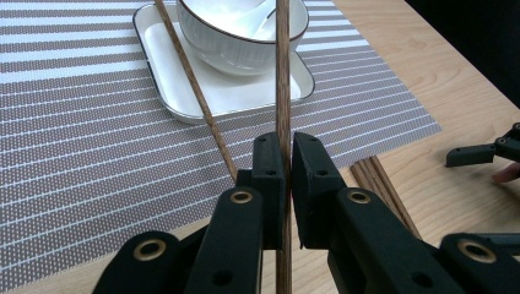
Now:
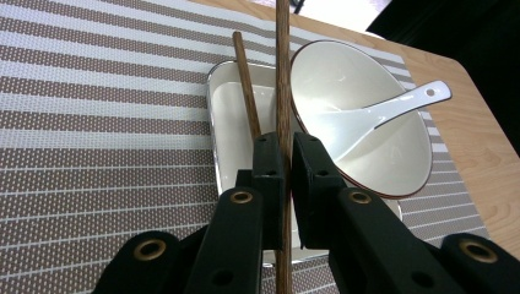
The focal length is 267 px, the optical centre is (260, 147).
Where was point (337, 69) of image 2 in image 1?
out of view
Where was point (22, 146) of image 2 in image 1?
[8, 82]
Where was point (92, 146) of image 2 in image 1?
[58, 76]
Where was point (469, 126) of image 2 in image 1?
[391, 24]
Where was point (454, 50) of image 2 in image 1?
out of view
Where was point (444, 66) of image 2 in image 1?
out of view
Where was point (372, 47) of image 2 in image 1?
out of view
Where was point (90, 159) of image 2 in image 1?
[58, 84]
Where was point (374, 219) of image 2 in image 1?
on the gripper
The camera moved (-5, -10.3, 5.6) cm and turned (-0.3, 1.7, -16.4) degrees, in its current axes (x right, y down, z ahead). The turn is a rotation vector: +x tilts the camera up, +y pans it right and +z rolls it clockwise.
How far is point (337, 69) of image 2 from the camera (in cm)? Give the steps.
Same point in image 1: out of view, so can't triangulate
Depth by eye ≈ 20.0 cm
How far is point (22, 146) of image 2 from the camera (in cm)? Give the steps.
Same point in image 1: (8, 82)
Lens distortion: small
Corrected for the turn = (8, 82) rotated by (0.3, -1.7, 16.4) degrees = (22, 7)
Parallax in y = 7 - 146 = -139 px
Pixels from centre = 7 - 147 = -140 px
Depth = (focal length * move down - pixels from centre * move ahead) / parallax = (267 * (-10.3) - (-140) * 5.6) / (-139) = (-2750.1 - (-784)) / (-139) = -1966.1 / (-139) = 14.1 cm
